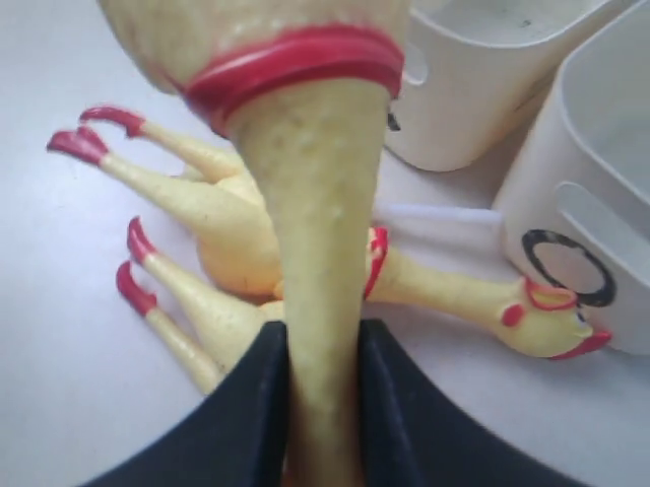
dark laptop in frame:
No.
nearer to lens (pixel <639, 30> / the long yellow rubber chicken near <320, 224>):
The long yellow rubber chicken near <320, 224>.
pixel <160, 385> range from camera:
34 cm.
